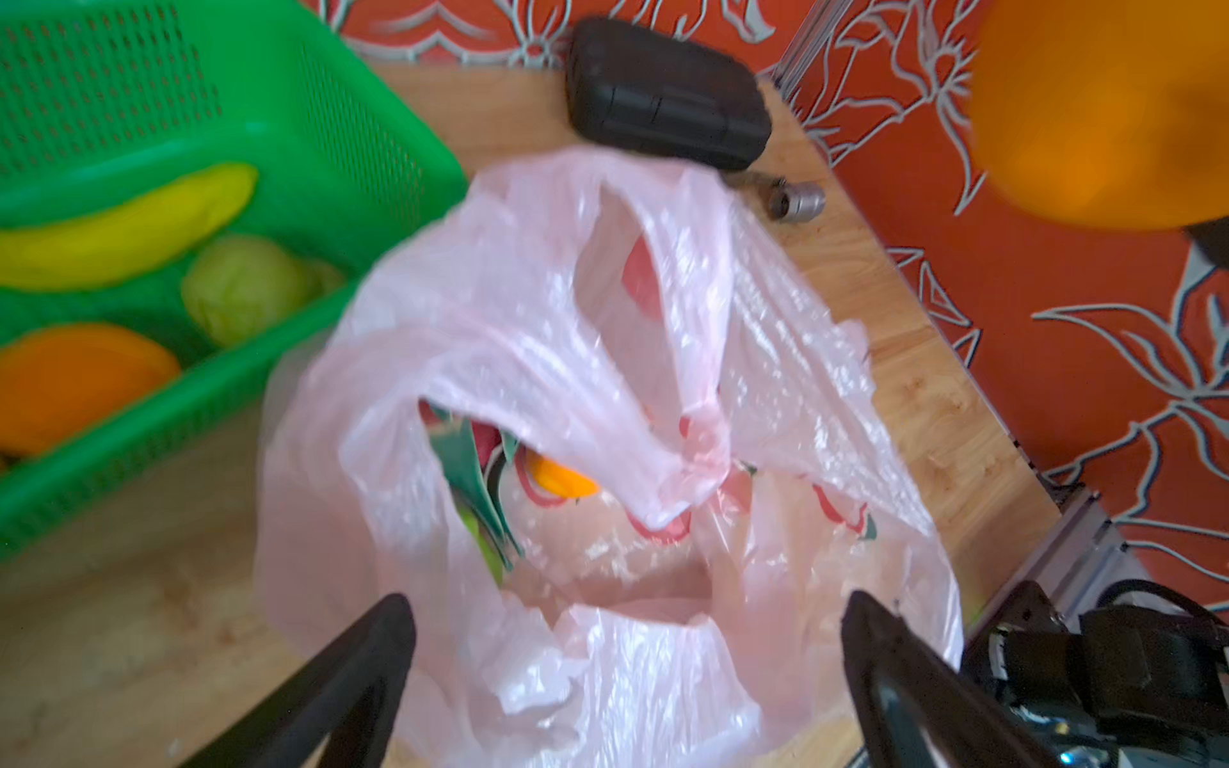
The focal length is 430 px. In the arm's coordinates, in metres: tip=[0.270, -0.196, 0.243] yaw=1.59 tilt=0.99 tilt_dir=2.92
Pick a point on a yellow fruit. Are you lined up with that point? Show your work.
Yellow fruit: at (570, 489)
Spot straight below the gripper: (504, 614)
Error right in the picture: about 0.033 m
Error up in the picture: about 0.072 m
Picture right, in the arm's axes = (cos(yaw), sin(yaw)) = (cos(1.59), sin(1.59)) = (-0.019, 1.000)
Picture up, in the arm's axes = (-sin(yaw), cos(yaw)) = (-1.000, -0.019)
Move = error right * picture right + error up * picture up = 0.033 * (-0.019, 1.000) + 0.072 * (-1.000, -0.019) = (-0.073, 0.032) m
Target = tip + move = (0.270, -0.196) + (-0.073, 0.032) = (0.197, -0.164) m
Distance to move = sqrt((-0.073)^2 + 0.032^2) = 0.080 m
Lined up (within 0.02 m)? 0.080 >= 0.02, so no
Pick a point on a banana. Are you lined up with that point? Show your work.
Banana: at (117, 249)
Spot straight below the gripper: (504, 614)
Error right in the picture: about -0.265 m
Error up in the picture: about 0.194 m
Picture right, in the arm's axes = (cos(yaw), sin(yaw)) = (cos(1.59), sin(1.59)) = (-0.019, 1.000)
Picture up, in the arm's axes = (-sin(yaw), cos(yaw)) = (-1.000, -0.019)
Move = error right * picture right + error up * picture up = -0.265 * (-0.019, 1.000) + 0.194 * (-1.000, -0.019) = (-0.189, -0.269) m
Target = tip + move = (0.270, -0.196) + (-0.189, -0.269) = (0.081, -0.465) m
Distance to move = sqrt((-0.189)^2 + (-0.269)^2) = 0.329 m
Lined up (within 0.02 m)? 0.329 >= 0.02, so no
